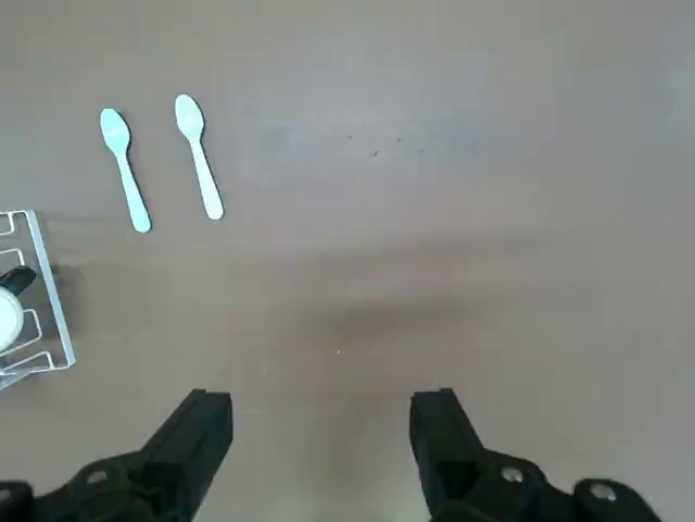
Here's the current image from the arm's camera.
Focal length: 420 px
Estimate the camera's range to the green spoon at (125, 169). About 54.4 cm.
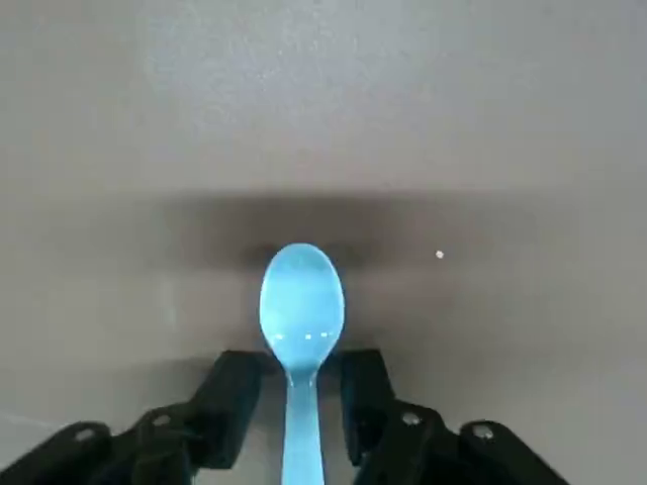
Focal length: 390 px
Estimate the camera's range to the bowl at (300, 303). About 14.4 cm.
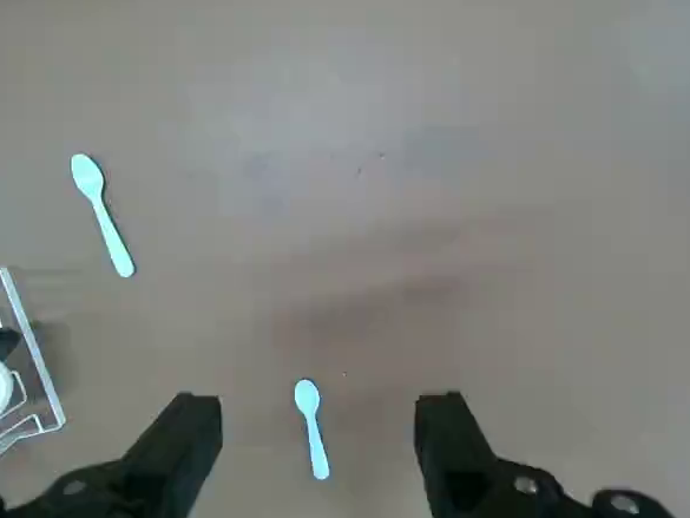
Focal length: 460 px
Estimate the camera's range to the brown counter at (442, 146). About 56.8 cm.
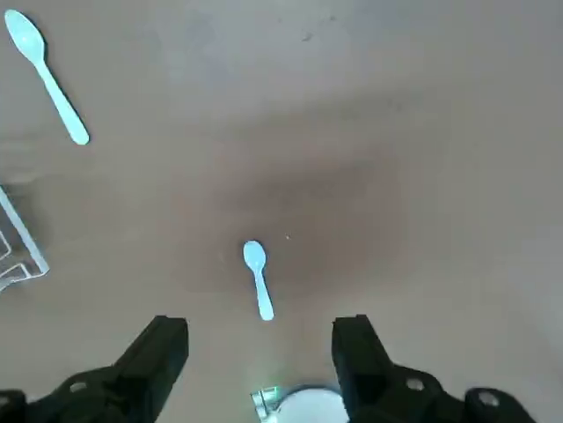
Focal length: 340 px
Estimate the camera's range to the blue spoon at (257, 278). About 55.0 cm.
